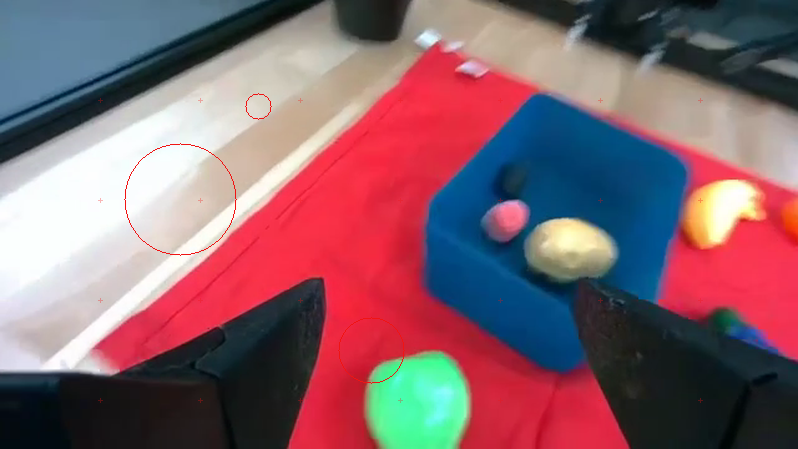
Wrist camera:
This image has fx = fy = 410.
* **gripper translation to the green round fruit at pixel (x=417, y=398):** left by 0 centimetres, down by 8 centimetres and forward by 5 centimetres
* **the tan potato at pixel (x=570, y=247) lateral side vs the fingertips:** right
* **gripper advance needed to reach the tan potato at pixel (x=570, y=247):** 15 centimetres
